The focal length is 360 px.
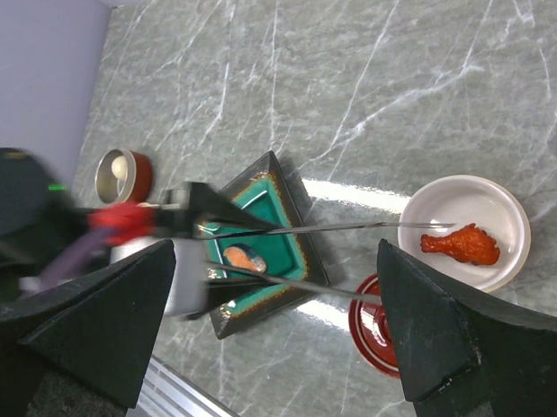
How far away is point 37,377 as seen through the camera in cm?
7.0

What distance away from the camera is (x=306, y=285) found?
43.8 centimetres

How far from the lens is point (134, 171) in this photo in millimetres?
666

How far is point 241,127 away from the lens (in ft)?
1.902

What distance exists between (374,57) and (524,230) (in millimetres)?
283

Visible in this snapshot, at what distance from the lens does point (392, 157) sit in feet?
1.405

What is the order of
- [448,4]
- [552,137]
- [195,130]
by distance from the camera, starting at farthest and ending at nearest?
[195,130] > [448,4] > [552,137]

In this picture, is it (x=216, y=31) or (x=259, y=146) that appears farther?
(x=216, y=31)

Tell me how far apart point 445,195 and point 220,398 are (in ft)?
1.433

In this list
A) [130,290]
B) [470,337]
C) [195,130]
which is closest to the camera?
[470,337]

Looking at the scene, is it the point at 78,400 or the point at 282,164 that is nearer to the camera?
the point at 78,400

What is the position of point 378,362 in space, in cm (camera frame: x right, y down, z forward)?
(11.4, 17.6, 40.1)

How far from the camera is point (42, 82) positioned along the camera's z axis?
2.714ft

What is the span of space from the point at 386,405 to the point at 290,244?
22.2cm

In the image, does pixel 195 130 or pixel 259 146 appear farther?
pixel 195 130

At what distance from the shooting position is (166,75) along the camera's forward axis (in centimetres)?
71.7

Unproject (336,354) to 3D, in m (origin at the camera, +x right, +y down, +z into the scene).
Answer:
(0.073, 0.182, 0.440)

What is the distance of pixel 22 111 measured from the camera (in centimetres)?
80.8

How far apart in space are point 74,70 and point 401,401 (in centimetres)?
97.8

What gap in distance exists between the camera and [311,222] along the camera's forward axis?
482 millimetres

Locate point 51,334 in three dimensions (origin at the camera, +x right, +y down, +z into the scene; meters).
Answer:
(-0.047, 0.026, 0.074)

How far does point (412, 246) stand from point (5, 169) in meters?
0.342

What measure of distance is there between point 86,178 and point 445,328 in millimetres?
923
